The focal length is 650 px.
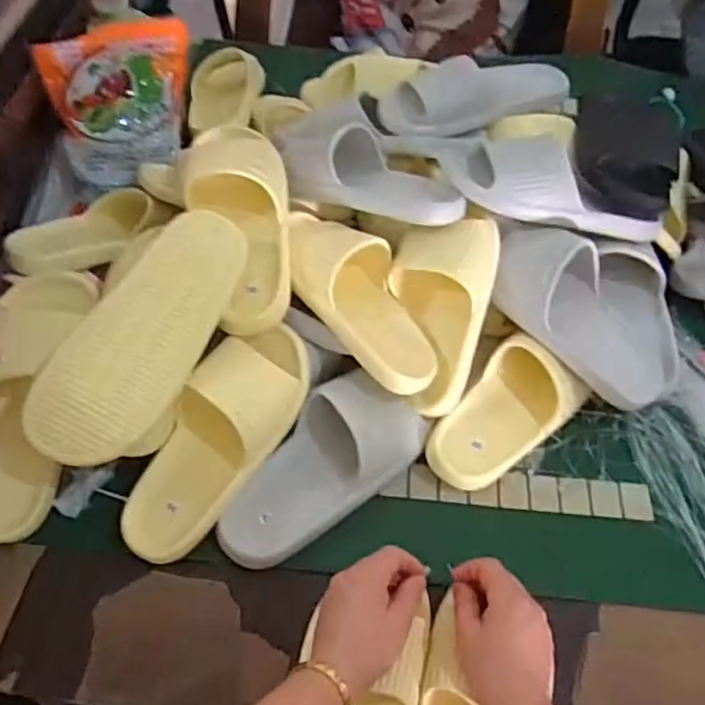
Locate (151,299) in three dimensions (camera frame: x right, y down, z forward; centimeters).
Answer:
(-18.2, -4.8, 58.7)

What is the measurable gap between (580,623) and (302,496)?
0.281 metres

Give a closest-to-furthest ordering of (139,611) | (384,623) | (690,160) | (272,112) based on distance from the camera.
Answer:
(384,623)
(139,611)
(690,160)
(272,112)

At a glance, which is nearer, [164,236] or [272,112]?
[164,236]

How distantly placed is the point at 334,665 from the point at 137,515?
0.244 meters

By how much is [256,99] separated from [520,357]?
0.549m

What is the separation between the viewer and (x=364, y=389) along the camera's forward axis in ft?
2.194

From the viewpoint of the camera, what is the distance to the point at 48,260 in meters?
0.704

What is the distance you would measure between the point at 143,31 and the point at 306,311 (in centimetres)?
39.9

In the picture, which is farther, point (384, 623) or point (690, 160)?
point (690, 160)

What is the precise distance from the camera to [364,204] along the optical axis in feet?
2.726

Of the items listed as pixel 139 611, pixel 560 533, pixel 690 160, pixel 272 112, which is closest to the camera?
pixel 139 611

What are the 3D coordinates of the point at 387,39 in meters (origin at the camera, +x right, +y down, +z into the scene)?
(0.069, -0.620, 1.287)

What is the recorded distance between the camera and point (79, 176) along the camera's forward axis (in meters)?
0.791

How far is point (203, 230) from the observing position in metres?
0.618

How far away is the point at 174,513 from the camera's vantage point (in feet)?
2.006

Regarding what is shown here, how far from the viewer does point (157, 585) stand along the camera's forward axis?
599 millimetres

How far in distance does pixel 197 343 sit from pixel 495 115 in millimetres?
481

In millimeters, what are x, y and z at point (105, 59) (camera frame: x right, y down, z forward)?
(-286, -339, 750)

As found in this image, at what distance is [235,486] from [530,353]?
33.4cm

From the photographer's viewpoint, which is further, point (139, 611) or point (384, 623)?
point (139, 611)

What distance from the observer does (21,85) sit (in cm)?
69.6

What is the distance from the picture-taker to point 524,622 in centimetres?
49.1
